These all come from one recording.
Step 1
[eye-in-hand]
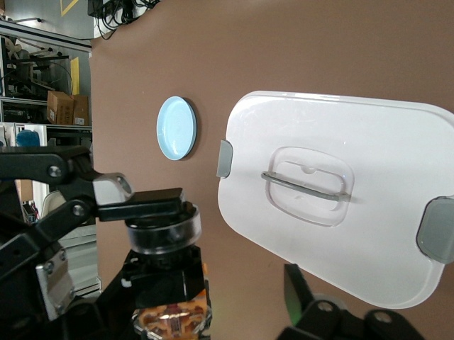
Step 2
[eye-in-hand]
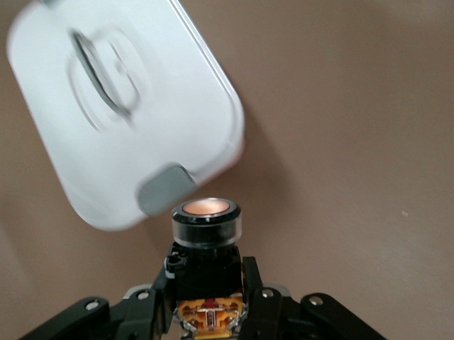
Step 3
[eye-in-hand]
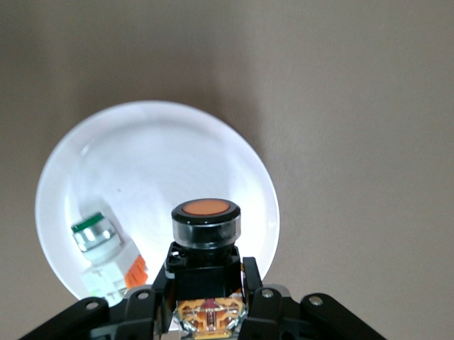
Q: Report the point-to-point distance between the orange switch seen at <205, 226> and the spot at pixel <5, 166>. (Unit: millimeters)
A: 197
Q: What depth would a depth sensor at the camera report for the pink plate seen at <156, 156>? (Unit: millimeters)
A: 214
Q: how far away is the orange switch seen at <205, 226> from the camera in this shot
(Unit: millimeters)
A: 122
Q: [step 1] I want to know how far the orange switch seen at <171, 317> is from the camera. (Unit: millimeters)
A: 113
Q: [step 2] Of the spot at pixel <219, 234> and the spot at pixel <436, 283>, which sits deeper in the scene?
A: spot at pixel <436, 283>
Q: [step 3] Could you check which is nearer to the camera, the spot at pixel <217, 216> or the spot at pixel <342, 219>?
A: spot at pixel <217, 216>
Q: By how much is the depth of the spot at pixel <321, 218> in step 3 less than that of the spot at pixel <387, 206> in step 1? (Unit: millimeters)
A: 76
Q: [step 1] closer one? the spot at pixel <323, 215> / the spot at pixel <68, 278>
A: spot at pixel <68, 278>
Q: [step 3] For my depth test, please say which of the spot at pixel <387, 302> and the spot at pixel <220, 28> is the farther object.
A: spot at pixel <387, 302>
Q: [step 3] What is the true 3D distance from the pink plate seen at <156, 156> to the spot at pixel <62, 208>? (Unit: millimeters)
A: 87
